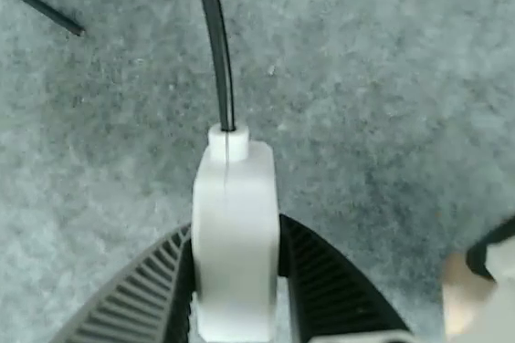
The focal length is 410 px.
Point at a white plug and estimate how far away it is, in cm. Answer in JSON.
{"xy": [233, 204], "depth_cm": 10.5}
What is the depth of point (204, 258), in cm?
10.8
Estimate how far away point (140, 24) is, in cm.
14.6
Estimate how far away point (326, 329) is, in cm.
8.2
